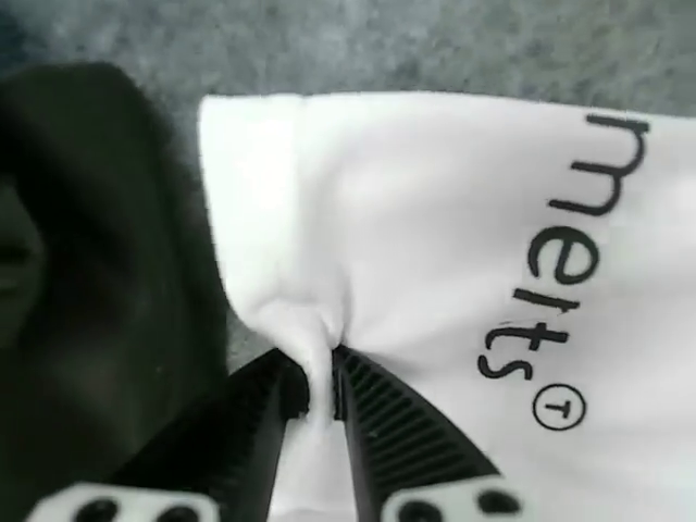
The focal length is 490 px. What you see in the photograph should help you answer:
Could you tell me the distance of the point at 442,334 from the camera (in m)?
0.118

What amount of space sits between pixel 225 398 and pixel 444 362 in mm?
53

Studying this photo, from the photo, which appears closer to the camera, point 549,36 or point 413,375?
point 549,36

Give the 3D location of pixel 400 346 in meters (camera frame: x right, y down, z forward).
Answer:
(0.015, 0.022, 0.120)

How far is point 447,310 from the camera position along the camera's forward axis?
116 millimetres

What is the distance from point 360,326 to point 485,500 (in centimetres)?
5.2

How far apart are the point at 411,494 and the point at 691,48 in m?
0.085

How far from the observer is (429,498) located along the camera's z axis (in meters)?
0.073

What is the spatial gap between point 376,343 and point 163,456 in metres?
0.055

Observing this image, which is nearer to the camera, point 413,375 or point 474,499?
point 474,499

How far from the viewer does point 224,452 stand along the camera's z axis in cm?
8.6

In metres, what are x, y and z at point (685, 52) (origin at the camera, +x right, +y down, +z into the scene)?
(0.058, -0.034, 0.082)

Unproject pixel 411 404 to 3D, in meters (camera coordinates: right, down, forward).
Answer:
(0.015, 0.030, 0.099)

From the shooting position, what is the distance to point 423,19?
0.267ft

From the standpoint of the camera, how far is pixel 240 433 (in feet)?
0.298

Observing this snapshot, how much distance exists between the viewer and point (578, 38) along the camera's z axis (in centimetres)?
8.2

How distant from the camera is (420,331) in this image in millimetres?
118

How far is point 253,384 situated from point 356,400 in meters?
0.022

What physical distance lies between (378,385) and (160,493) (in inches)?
1.85

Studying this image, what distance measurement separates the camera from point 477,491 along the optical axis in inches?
2.94
